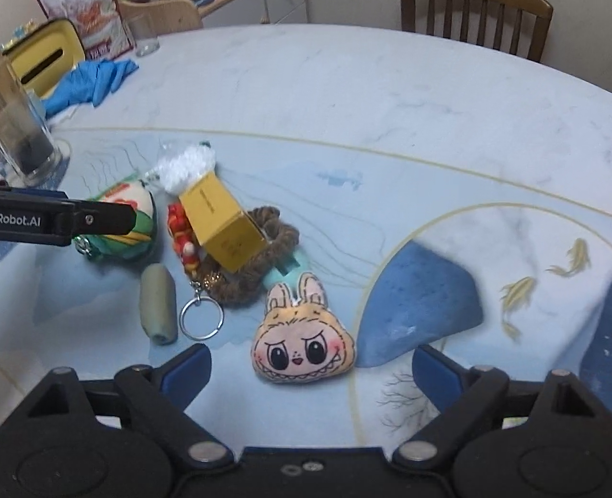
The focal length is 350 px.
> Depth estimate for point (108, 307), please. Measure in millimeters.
229 millimeters
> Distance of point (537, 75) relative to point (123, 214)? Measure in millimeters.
507 millimeters
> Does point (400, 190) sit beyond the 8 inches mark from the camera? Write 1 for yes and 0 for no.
1
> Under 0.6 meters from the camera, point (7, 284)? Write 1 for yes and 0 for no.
1
